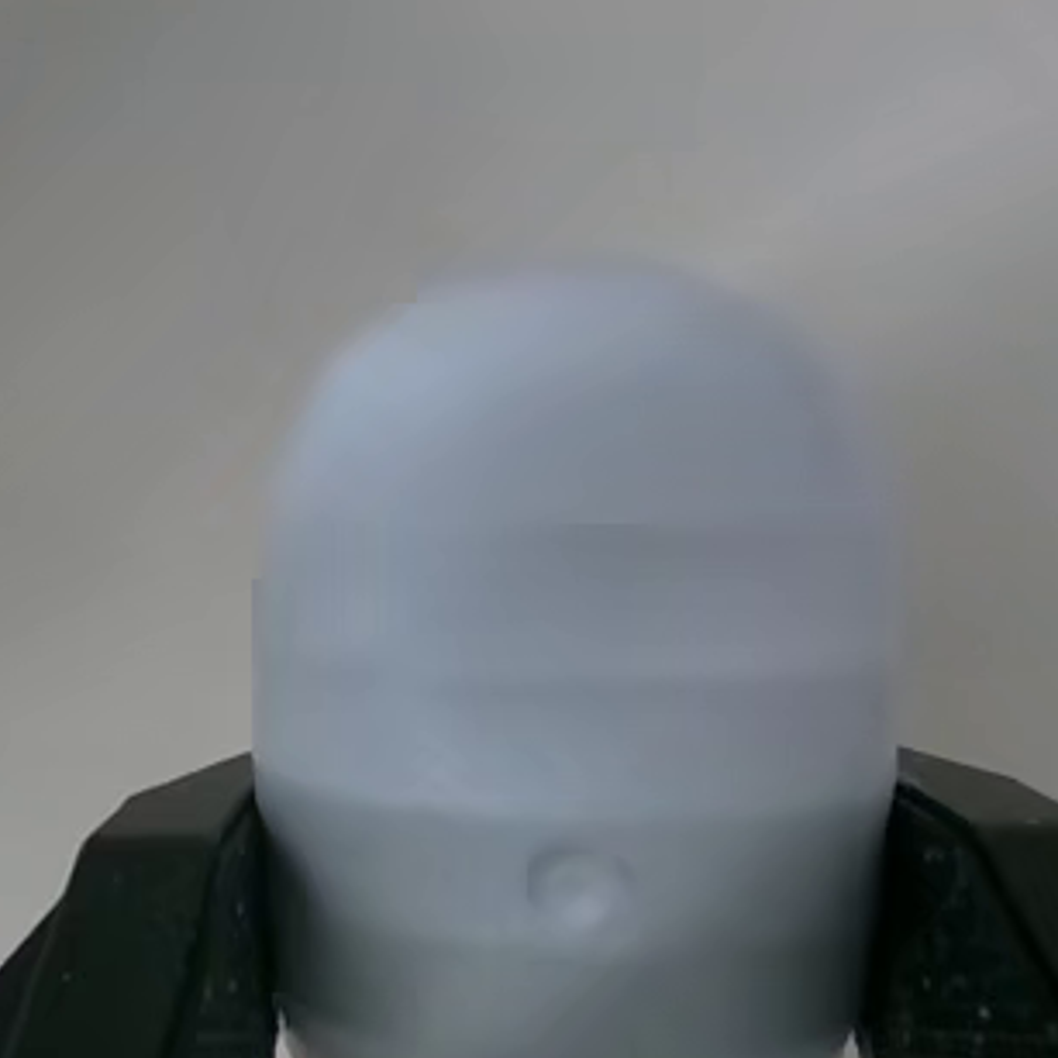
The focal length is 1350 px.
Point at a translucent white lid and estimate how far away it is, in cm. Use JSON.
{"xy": [570, 725], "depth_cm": 7.6}
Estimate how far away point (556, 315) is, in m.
0.079
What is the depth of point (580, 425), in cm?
7.6
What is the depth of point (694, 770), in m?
0.077
